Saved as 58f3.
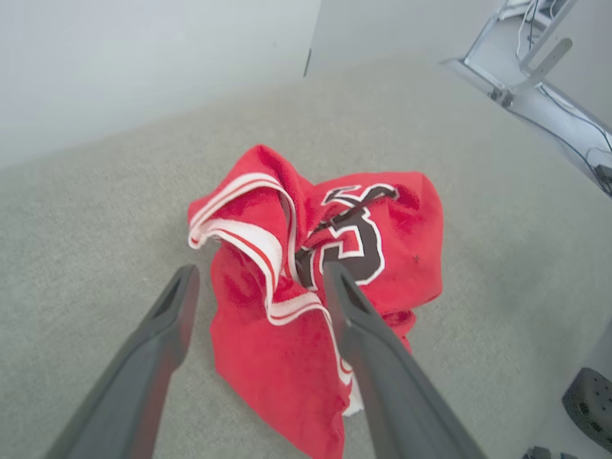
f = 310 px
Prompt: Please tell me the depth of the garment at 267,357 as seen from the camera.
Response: About 203 millimetres

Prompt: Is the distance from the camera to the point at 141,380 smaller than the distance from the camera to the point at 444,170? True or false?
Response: True

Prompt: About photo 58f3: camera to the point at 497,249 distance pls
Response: About 380 millimetres

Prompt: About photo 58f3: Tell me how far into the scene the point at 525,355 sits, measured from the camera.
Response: About 324 millimetres

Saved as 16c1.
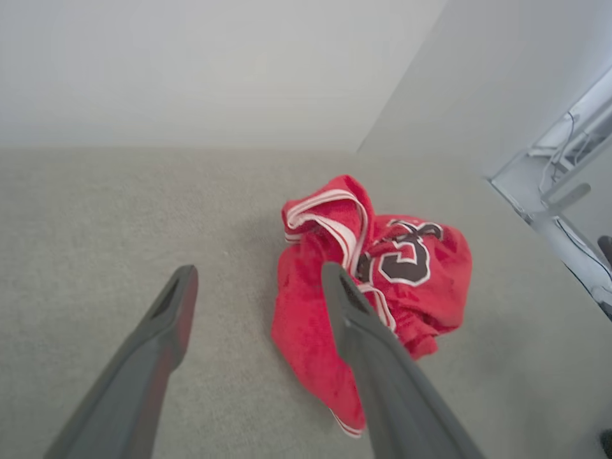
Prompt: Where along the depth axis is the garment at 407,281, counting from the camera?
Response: About 249 millimetres

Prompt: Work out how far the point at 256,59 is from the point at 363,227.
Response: About 411 millimetres

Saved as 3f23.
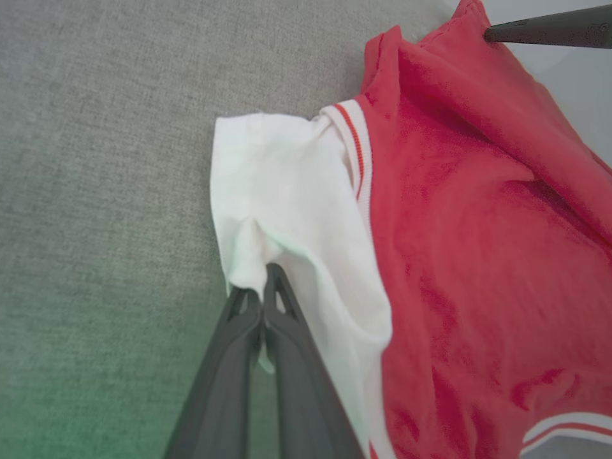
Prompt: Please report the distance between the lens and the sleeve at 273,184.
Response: About 111 millimetres

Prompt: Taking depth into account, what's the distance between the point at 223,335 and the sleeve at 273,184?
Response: About 58 millimetres

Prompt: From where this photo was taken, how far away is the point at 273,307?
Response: About 79 millimetres

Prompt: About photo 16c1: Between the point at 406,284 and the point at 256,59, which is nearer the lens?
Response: The point at 406,284

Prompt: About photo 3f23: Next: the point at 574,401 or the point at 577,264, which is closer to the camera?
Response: The point at 574,401

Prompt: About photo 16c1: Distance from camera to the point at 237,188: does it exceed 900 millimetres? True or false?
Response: False

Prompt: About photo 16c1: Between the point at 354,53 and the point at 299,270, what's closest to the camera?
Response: The point at 299,270

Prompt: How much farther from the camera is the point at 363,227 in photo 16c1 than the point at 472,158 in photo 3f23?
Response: 91 millimetres

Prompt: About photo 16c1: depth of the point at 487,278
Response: About 482 millimetres

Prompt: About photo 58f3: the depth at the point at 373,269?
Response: About 187 millimetres

